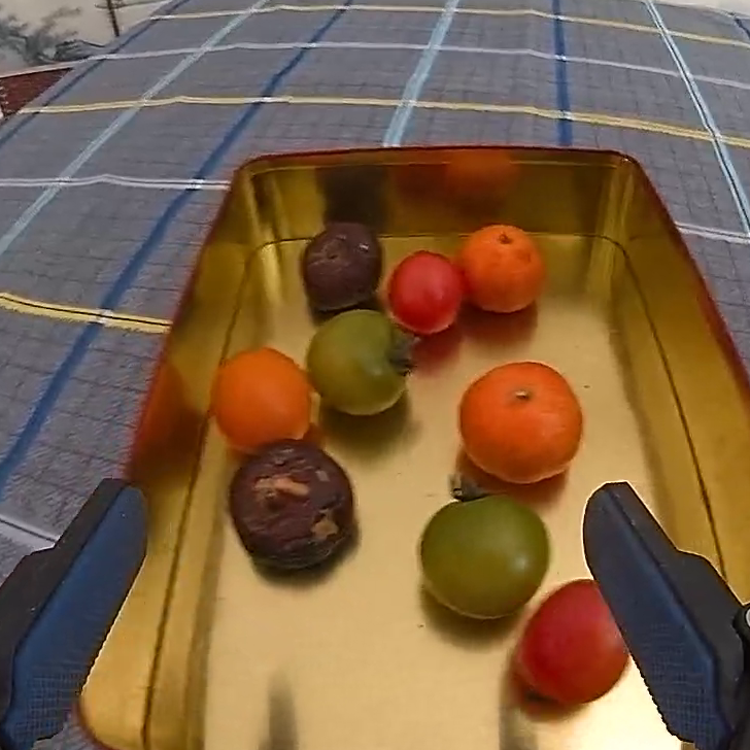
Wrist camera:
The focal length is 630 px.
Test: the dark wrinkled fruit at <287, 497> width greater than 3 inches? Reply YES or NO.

NO

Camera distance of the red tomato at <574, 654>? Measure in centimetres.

13.7 centimetres

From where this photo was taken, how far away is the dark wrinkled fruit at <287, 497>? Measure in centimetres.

17.7 centimetres

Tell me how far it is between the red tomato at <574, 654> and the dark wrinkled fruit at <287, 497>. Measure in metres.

0.091 metres

